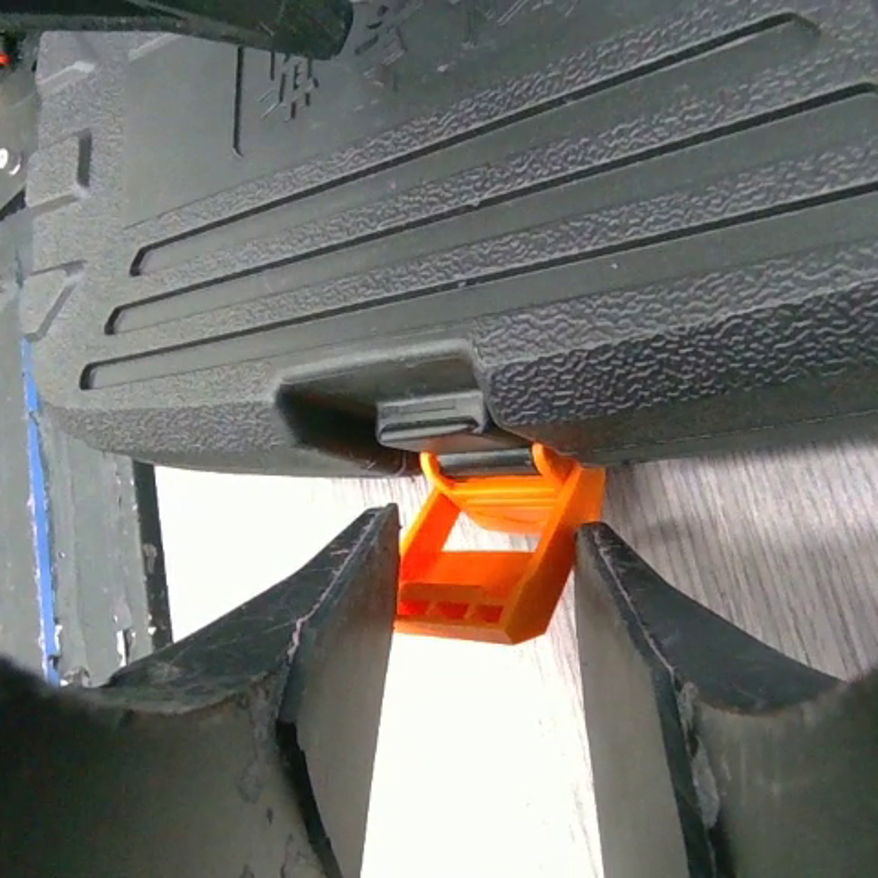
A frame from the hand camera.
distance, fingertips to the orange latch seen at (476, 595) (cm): 1.3
